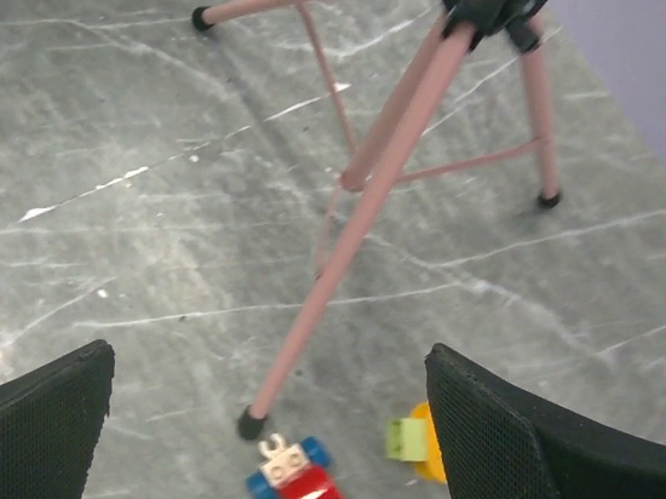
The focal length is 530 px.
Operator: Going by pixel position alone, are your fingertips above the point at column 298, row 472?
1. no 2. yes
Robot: 2.
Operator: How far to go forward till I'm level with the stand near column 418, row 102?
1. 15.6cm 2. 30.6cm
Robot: 1.
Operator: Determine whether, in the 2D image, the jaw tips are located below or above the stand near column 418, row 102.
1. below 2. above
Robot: 1.
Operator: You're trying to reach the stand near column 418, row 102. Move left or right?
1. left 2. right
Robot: 2.
